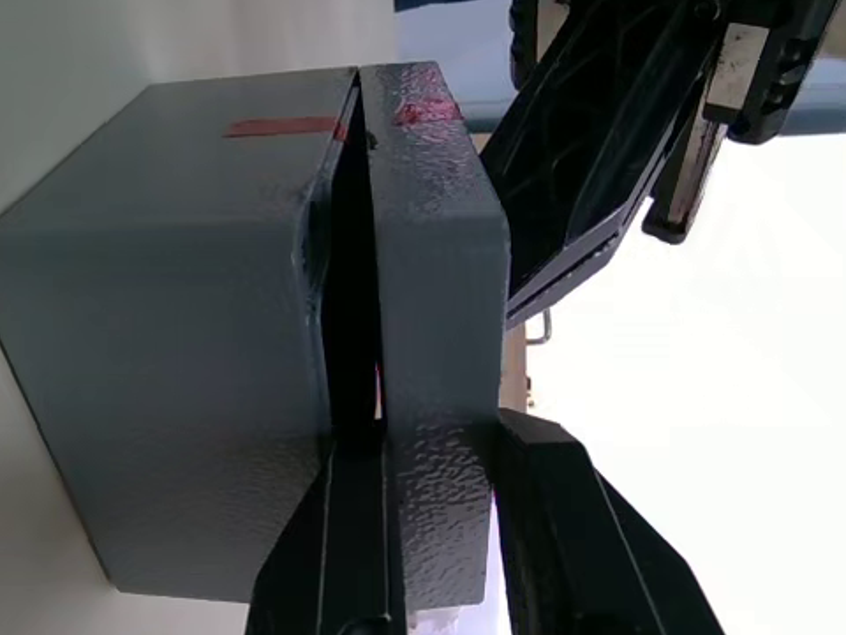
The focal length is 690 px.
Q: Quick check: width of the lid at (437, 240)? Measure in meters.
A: For the lid at (437, 240), the width is 0.015 meters.
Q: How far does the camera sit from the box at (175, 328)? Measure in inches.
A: Seen from the camera, the box at (175, 328) lies at a depth of 3.3 inches.
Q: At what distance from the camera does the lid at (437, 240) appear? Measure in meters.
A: The lid at (437, 240) has a depth from the camera of 0.079 meters.
